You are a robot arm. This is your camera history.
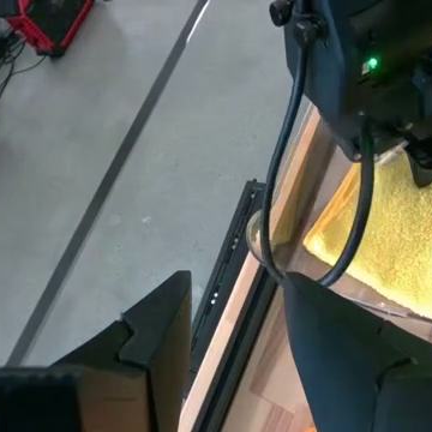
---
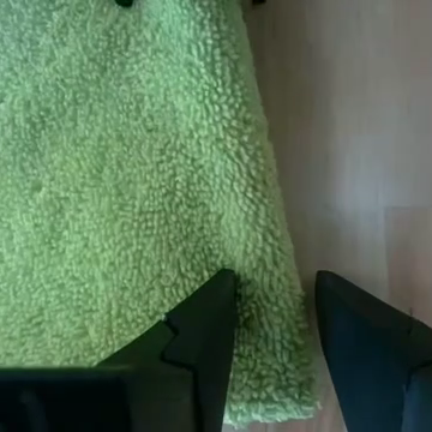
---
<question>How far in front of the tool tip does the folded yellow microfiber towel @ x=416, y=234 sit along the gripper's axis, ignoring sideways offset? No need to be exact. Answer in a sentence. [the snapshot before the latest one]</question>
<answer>Projected onto the approach axis, the distance from the fingertips to the folded yellow microfiber towel @ x=416, y=234 comes to 8 in.</answer>
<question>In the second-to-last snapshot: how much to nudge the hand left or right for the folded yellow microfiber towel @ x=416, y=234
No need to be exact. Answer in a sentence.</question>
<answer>The left/right displacement of the folded yellow microfiber towel @ x=416, y=234 relative to the tool tip is 7 in right.</answer>
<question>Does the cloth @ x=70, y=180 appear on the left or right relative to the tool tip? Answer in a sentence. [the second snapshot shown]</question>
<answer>The cloth @ x=70, y=180 lies to the gripper's left.</answer>
